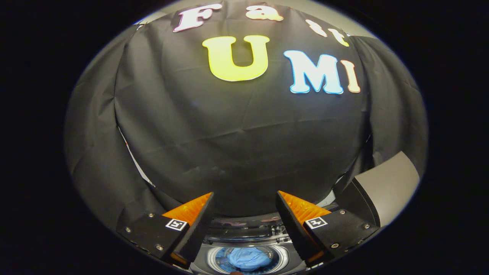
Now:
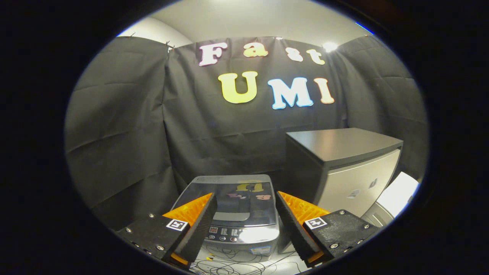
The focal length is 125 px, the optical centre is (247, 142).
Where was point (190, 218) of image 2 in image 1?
on the gripper
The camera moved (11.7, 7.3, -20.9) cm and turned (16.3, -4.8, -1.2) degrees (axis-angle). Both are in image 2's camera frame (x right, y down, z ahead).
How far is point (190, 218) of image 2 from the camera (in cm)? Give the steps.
In image 1: it moves with the camera, so can't triangulate
Estimated depth: about 8.1 cm
